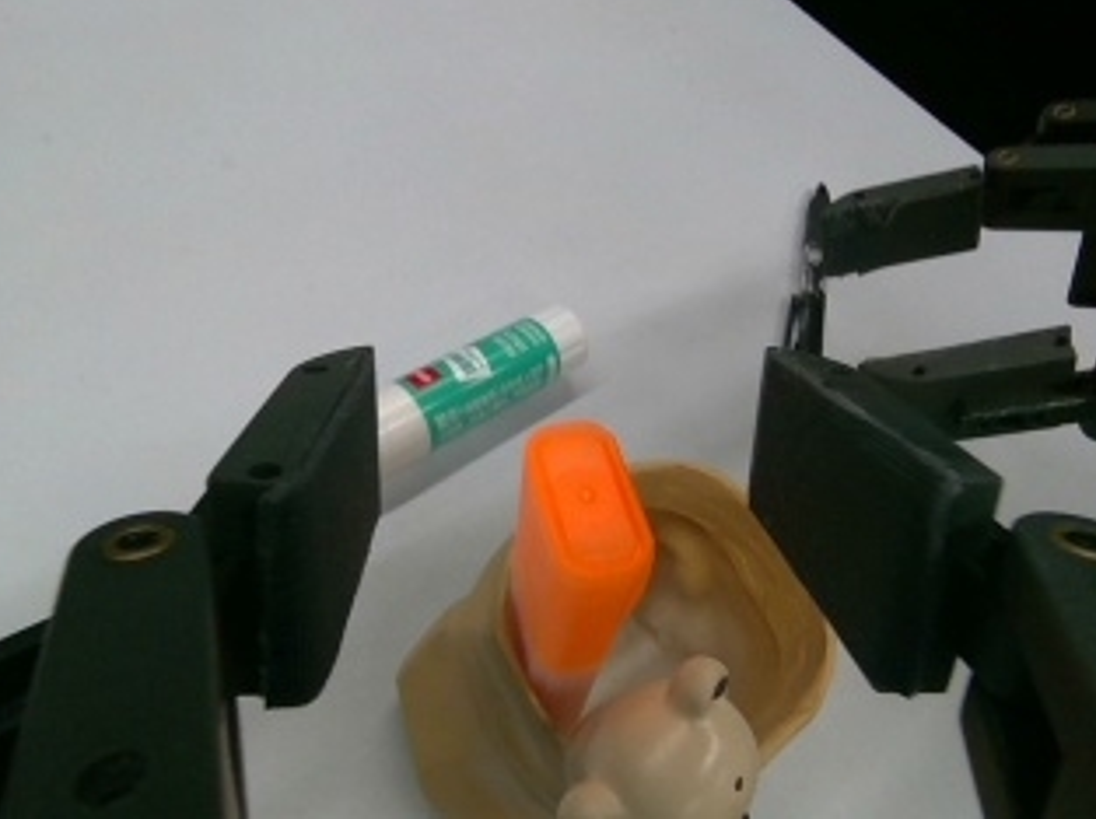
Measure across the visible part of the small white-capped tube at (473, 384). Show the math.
Actual size ≈ 2.3 cm
Opposite edges: (454, 350), (490, 414)
Apparent size = √((490 − 454)² + (414 − 350)²) = 73 px
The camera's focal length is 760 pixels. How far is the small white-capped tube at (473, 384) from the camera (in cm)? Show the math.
Depth = focal length × actual size / apparent size = 760 × 2.3 / 73 = 23.9 cm
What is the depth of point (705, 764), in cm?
11.2
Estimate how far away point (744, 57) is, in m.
0.463
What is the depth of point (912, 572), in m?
0.078
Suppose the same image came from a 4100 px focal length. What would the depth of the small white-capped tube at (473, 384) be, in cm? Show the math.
Depth = focal length × actual size / apparent size = 4100 × 2.3 / 73 = 129.2 cm
